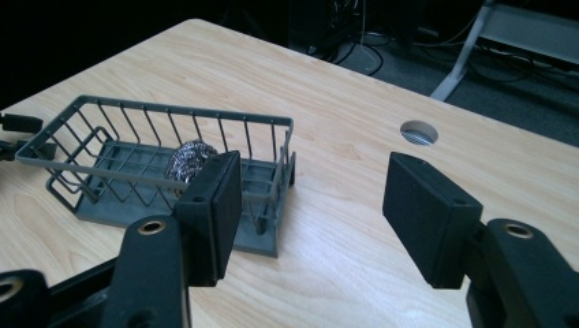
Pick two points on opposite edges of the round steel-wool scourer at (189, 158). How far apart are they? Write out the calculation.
Real size ~ 4.1 cm
Edge pixels: (171, 178), (204, 143)
Size in the image = sqrt((204 - 171)**2 + (178 - 143)**2) = 48 px
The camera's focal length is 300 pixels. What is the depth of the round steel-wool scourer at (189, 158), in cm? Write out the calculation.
Depth = focal length * real size / size in the image = 300 * 4.1 / 48 = 25.6 cm
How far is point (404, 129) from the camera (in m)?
0.425
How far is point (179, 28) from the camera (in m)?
0.634
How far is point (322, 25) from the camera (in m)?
1.552
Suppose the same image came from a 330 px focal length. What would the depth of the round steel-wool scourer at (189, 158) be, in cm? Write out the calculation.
Depth = focal length * real size / size in the image = 330 * 4.1 / 48 = 28.2 cm
